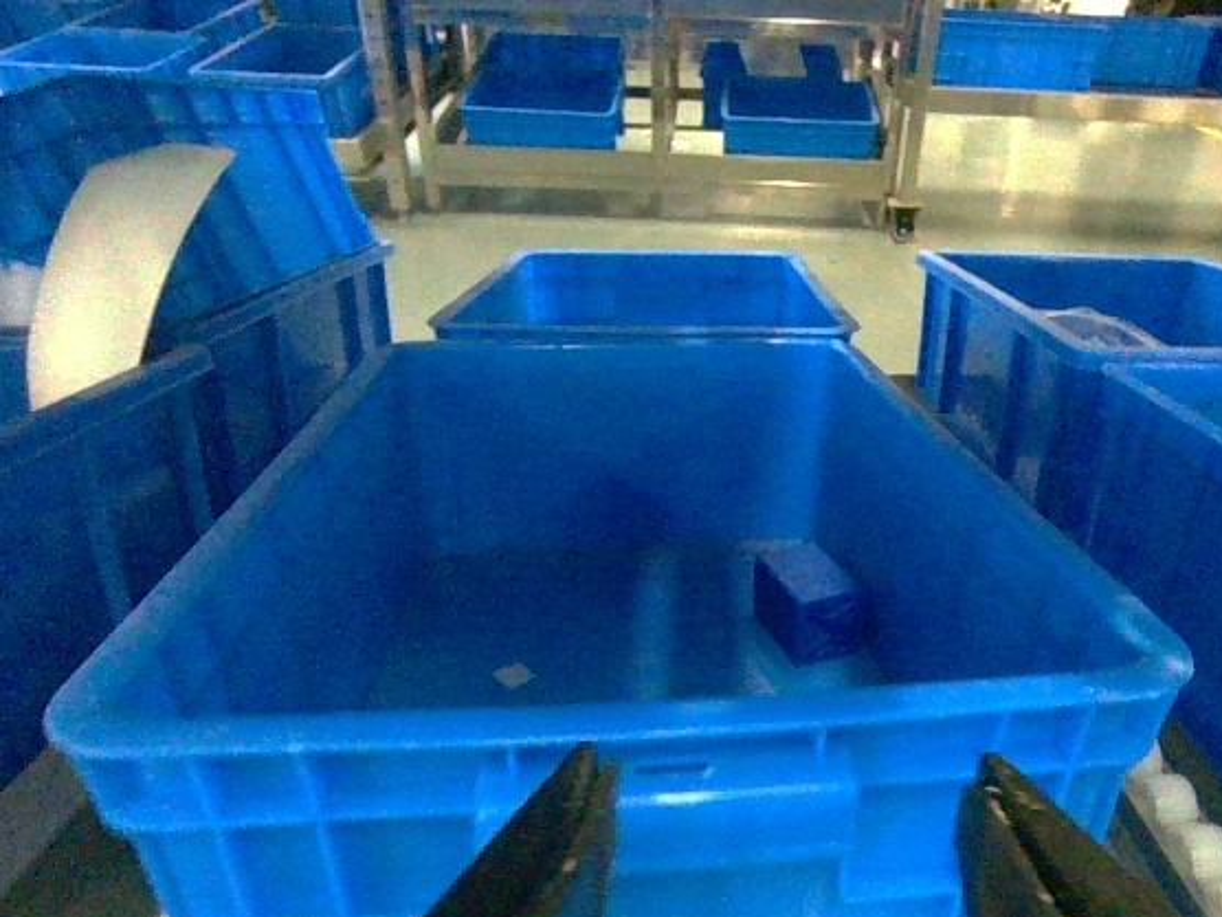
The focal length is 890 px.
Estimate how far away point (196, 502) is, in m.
0.587
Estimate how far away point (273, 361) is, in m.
0.715
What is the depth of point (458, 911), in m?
0.075
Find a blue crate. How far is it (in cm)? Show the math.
Position in the image: (319, 757)
Opposite edges: (53, 702), (1174, 692)
Size in the image = √((1174 - 53)² + (702 - 692)²) = 1121 px
True size ≈ 30.9 cm
Depth = focal length · true size / size in the image = 890 · 30.9 / 1121 = 24.5 cm
